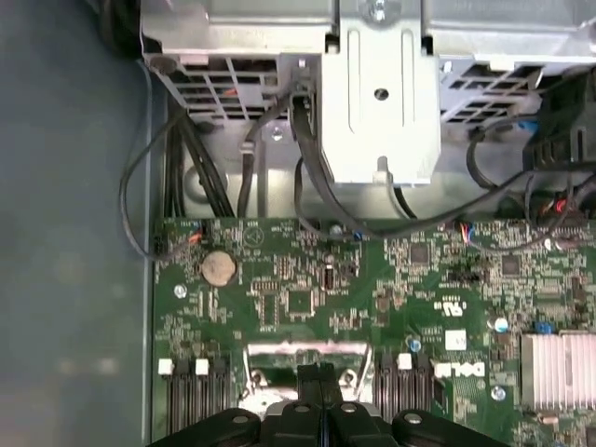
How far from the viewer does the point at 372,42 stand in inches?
5.88

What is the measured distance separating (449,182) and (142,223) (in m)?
0.195

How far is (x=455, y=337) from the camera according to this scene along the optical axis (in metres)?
0.227

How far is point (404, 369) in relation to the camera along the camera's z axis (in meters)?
0.216

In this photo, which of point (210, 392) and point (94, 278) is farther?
point (210, 392)

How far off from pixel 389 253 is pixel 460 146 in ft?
0.293

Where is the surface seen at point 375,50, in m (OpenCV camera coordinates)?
(0.032, -0.072, 0.149)

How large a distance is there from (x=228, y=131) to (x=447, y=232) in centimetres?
15.4

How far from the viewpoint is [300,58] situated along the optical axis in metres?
0.155

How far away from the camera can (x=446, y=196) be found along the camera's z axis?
244 millimetres

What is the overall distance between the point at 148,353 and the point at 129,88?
0.491ft

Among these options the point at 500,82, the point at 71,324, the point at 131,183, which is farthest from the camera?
the point at 131,183

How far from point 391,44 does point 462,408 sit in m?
0.211

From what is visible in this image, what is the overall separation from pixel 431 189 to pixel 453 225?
3.0 cm

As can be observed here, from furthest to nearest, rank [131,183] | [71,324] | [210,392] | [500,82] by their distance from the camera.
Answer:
1. [210,392]
2. [131,183]
3. [500,82]
4. [71,324]

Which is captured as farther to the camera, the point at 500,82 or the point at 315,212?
the point at 315,212

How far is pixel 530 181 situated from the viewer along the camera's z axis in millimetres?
221

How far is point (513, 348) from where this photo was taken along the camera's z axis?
0.228 metres

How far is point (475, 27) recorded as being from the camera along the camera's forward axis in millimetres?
152

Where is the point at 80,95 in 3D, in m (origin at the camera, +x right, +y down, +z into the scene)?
(-0.088, -0.054, 0.149)

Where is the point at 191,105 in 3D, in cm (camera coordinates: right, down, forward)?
(-6.0, -6.9, 20.9)

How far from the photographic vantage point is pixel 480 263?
0.229 m

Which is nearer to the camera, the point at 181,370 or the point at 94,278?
the point at 94,278
